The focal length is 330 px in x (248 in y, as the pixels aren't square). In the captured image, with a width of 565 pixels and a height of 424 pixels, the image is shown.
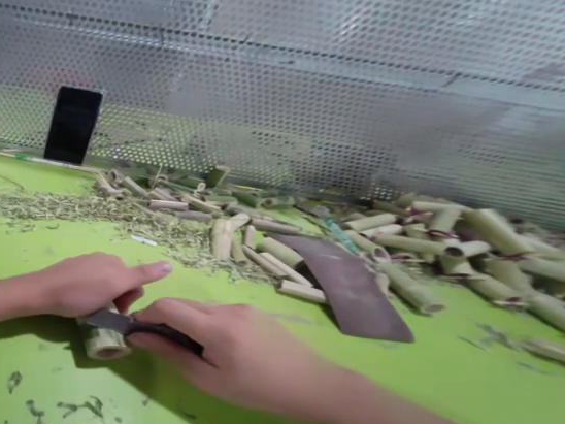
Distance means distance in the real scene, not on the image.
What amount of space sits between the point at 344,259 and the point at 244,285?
145mm

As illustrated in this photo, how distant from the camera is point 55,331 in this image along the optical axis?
22.3 cm

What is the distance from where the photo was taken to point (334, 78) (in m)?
0.611

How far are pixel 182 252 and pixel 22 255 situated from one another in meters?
0.204

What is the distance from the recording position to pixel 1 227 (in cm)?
30.1

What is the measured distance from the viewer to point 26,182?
0.416m

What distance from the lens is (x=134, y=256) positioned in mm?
381

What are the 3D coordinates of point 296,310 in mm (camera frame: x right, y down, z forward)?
(19, 141, 429)

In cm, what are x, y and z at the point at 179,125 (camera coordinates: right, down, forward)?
(-14.5, -19.9, 58.8)

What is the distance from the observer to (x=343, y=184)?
0.798 metres

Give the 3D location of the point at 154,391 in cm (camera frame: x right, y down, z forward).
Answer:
(-7.5, 17.8, 23.4)

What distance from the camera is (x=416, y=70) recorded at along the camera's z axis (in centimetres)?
64.0

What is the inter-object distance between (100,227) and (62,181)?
0.159 m

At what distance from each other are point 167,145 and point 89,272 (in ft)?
1.431

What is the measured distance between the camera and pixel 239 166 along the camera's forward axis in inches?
26.83

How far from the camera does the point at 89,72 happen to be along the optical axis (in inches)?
18.47
